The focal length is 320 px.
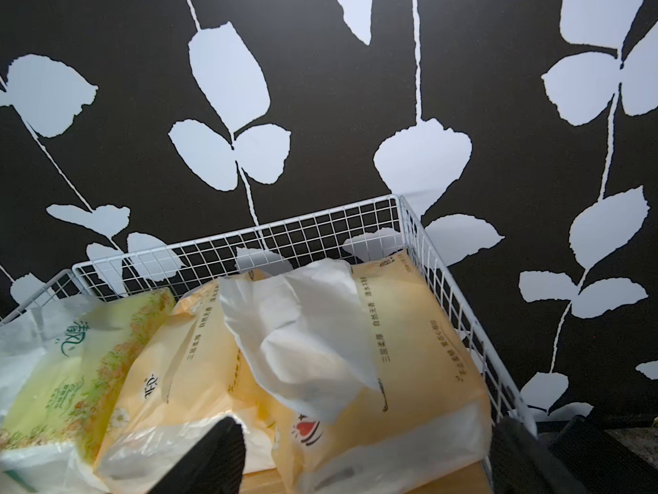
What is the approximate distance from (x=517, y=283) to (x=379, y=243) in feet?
0.634

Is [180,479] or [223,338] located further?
[223,338]

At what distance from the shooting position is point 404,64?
303 millimetres

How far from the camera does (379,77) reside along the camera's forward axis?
12.30 inches

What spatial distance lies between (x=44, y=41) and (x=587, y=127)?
0.556 metres

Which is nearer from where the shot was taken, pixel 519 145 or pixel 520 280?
pixel 519 145

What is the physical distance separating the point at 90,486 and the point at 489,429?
0.683ft

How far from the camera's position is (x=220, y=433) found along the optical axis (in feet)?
0.282

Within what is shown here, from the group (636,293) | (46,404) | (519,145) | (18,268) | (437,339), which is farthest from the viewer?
(18,268)

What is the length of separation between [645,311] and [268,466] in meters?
0.509

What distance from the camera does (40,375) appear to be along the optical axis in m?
0.200

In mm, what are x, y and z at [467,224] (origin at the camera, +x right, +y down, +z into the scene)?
(169, -26, 374)

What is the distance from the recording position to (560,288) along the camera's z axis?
1.299 ft

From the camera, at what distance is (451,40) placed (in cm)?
28.6

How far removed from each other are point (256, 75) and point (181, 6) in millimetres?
82

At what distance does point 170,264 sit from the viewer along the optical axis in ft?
1.576

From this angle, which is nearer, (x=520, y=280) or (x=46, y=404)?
(x=46, y=404)

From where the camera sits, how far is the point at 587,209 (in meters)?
0.338

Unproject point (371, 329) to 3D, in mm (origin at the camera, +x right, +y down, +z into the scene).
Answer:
(25, 43, 178)

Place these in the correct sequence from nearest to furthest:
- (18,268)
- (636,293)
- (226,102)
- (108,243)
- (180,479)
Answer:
(180,479), (226,102), (636,293), (108,243), (18,268)

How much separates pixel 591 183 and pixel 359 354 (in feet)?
1.107

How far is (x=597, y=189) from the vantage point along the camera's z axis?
0.325m

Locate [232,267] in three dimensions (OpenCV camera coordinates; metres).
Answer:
(-0.132, 0.027, 0.467)
